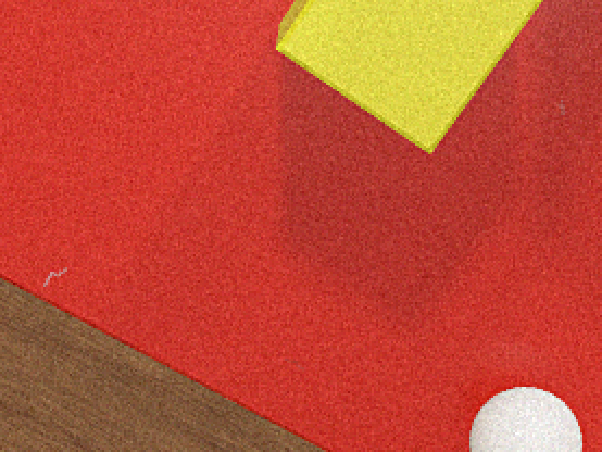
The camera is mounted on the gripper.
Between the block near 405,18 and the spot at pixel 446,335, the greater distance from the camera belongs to the spot at pixel 446,335.
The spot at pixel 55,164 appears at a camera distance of 396 mm.
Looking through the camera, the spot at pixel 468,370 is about 414 mm away.
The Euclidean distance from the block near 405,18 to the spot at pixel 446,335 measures 117 mm.
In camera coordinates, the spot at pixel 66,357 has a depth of 1248 mm.
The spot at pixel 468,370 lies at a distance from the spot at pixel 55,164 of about 142 mm.
